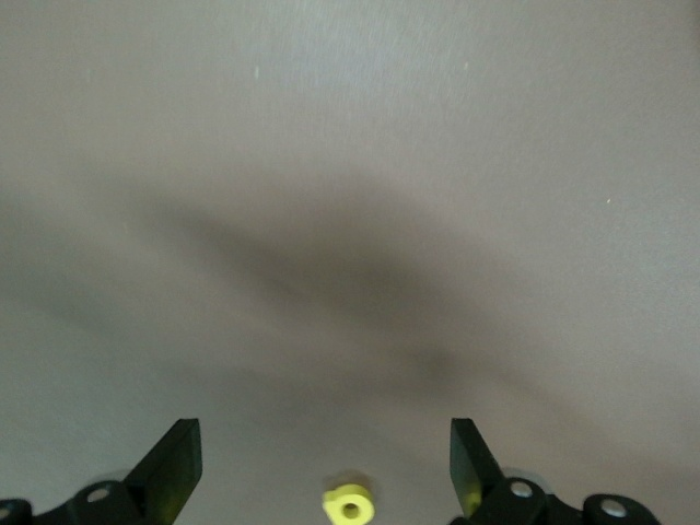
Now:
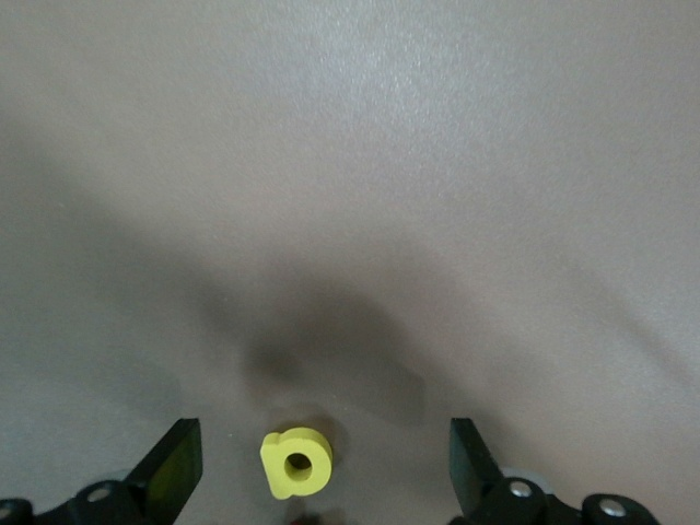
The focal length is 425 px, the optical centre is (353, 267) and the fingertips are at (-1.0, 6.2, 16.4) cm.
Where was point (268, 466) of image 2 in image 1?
[331, 514]
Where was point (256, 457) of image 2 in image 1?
[321, 507]
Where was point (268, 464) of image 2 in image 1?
[331, 512]
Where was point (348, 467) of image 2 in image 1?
[384, 502]
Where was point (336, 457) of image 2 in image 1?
[376, 498]
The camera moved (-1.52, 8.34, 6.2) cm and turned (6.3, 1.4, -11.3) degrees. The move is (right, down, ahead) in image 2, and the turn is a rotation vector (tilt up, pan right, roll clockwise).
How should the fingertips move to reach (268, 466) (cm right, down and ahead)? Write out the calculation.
In image 1: (331, 514)
Lens distortion: small
Corrected for the turn = (331, 514) rotated by (-6.3, -1.4, 11.3) degrees = (262, 570)
Parallax in y = 570 - 466 = 104 px
Pixels from centre = 570 - 267 = 303 px
Depth = (focal length * move down - pixels from centre * move ahead) / parallax = (425 * 8.34 - 303 * 6.2) / 104 = (3544.5 - 1878.6) / 104 = 1665.9 / 104 = 16.0 cm
Right of the camera = (x - centre x) * depth / focal length = (268 - 353) * 16.0 / 425 = -3.2 cm
Down from the camera = (y - centre y) * depth / focal length = (466 - 267) * 16.0 / 425 = 7.5 cm
From the fingertips = (right, down, depth) - fingertips = (-3.2, 7.5, 16.0) - (-1.0, 6.2, 16.4) = (-2.2, 1.3, -0.4) cm
Between the fingers? maybe
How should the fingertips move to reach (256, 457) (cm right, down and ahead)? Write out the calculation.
In image 1: (321, 507)
Lens distortion: small
Corrected for the turn = (321, 507) rotated by (-6.3, -1.4, 11.3) degrees = (253, 561)
Parallax in y = 561 - 457 = 104 px
Pixels from centre = 561 - 267 = 294 px
Depth = (focal length * move down - pixels from centre * move ahead) / parallax = (425 * 8.34 - 294 * 6.2) / 104 = (3544.5 - 1822.8) / 104 = 1721.7 / 104 = 16.6 cm
Right of the camera = (x - centre x) * depth / focal length = (256 - 353) * 16.6 / 425 = -3.8 cm
Down from the camera = (y - centre y) * depth / focal length = (457 - 267) * 16.6 / 425 = 7.4 cm
From the fingertips = (right, down, depth) - fingertips = (-3.8, 7.4, 16.6) - (-1.0, 6.2, 16.4) = (-2.8, 1.2, 0.2) cm
Between the fingers? maybe
